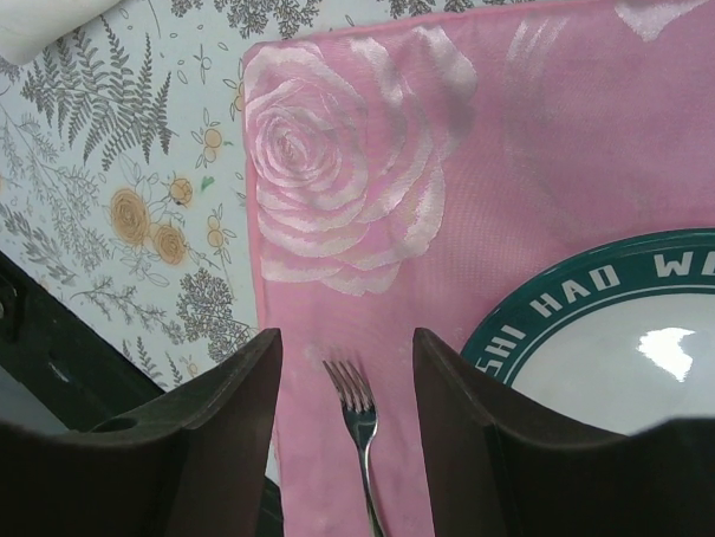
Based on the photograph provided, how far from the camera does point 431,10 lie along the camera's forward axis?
20.6cm

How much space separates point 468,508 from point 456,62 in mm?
168

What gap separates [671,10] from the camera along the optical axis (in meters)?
0.15

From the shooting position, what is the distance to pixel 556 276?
7.28 inches

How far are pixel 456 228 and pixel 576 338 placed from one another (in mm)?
70

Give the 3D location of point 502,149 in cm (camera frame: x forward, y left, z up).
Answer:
(19.7, -6.1, 5.0)

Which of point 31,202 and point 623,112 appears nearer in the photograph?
point 623,112

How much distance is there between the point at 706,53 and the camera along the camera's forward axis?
15.3 centimetres

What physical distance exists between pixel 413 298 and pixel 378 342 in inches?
1.30

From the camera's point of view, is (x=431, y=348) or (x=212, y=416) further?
(x=431, y=348)

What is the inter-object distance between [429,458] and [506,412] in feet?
0.15

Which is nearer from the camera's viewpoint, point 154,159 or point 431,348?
point 431,348

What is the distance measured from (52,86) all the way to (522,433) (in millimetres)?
391

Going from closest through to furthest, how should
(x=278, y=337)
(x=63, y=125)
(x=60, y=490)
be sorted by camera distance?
1. (x=60, y=490)
2. (x=278, y=337)
3. (x=63, y=125)

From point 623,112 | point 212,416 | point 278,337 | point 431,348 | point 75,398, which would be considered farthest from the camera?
point 75,398

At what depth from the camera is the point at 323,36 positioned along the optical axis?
21.0cm

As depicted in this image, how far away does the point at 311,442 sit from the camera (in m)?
0.29

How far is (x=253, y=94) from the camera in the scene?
0.23 m

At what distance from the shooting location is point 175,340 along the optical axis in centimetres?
33.2

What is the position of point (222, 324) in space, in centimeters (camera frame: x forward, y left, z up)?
(30.7, 9.0, -3.7)

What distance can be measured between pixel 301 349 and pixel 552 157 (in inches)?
6.48

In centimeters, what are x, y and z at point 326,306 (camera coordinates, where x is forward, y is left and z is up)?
(25.6, 1.7, -2.1)

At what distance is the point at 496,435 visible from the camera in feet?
0.22
